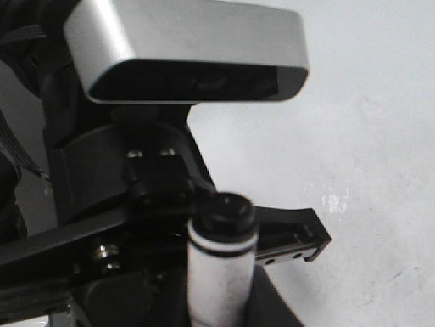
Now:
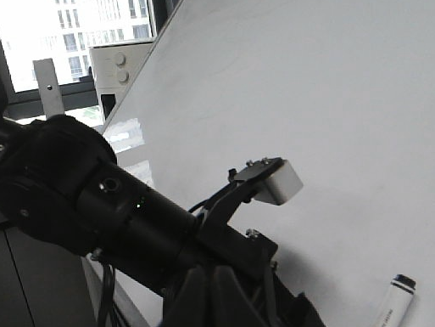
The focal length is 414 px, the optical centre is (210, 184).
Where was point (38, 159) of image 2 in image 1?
moved
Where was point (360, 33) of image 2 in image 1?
out of view
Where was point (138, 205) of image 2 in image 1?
moved
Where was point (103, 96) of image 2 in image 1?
out of view
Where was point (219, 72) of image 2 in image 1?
out of view
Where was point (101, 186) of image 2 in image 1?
moved
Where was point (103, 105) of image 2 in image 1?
out of view
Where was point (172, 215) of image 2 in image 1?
moved
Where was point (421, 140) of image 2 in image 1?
out of view
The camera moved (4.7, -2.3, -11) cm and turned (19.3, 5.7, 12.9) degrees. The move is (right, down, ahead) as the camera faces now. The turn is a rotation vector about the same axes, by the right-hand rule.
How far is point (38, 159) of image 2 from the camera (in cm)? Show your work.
Same point in image 1: it moved, so can't triangulate
Depth by eye ≈ 24.1 cm
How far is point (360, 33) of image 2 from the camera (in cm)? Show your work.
Same point in image 1: out of view, so can't triangulate
Depth by eye ≈ 45.5 cm
